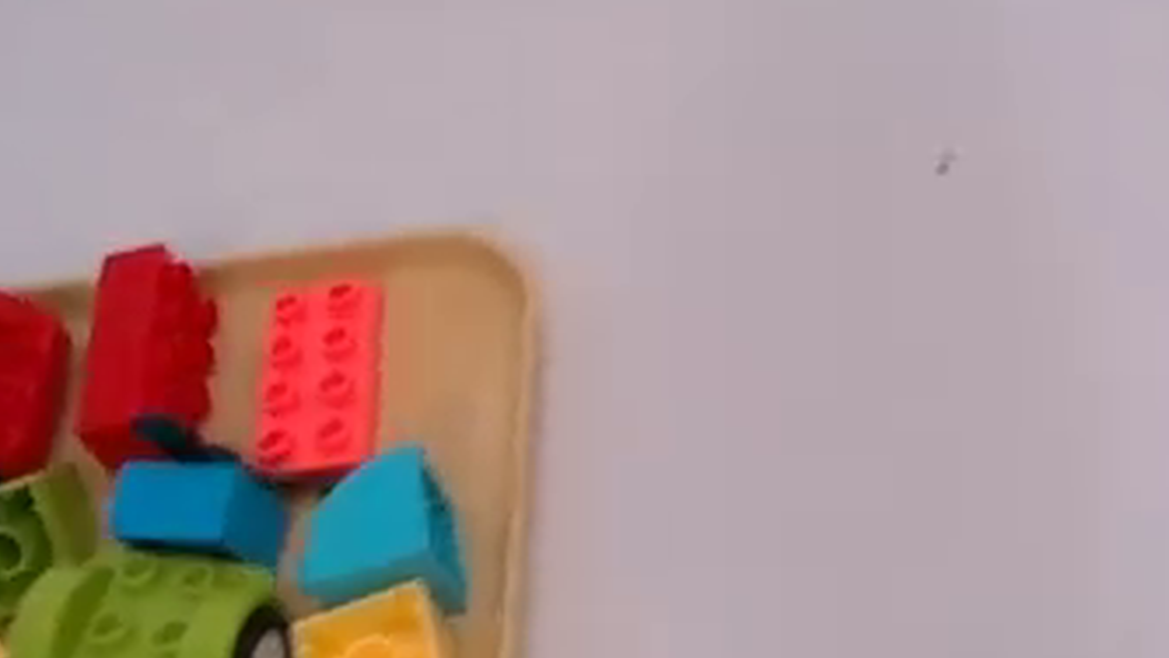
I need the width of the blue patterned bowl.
This image doesn't seem to have a blue patterned bowl in it.
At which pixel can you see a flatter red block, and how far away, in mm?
(320, 372), 380 mm
